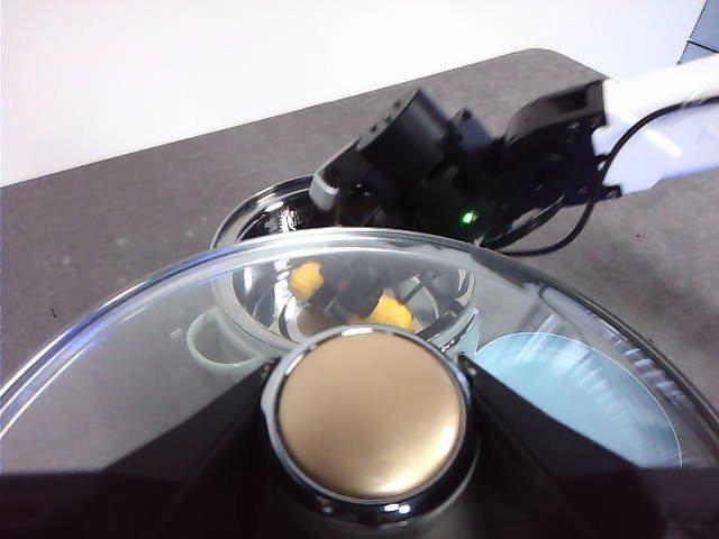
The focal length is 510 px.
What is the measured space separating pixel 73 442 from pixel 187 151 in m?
0.72

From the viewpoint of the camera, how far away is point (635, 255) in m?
0.66

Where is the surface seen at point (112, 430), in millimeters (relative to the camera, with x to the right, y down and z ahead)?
(-84, 53, 169)

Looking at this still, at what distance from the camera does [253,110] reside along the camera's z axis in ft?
2.86

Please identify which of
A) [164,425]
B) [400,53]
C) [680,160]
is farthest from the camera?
[400,53]

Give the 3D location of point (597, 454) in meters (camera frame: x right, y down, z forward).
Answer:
(0.037, 0.030, 0.083)

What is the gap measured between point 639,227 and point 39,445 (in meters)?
0.73

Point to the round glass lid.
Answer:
(169, 337)

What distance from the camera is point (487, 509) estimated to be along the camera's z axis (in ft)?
0.34

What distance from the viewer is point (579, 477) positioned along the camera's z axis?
72mm

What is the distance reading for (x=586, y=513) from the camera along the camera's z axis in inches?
2.67

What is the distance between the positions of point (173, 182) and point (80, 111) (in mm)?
158

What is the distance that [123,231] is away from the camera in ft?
2.20

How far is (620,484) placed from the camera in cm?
6.0

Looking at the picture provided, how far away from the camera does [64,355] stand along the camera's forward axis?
168 millimetres

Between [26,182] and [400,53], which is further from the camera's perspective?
[400,53]

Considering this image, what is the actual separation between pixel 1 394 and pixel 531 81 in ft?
3.43

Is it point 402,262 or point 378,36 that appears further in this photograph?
point 378,36
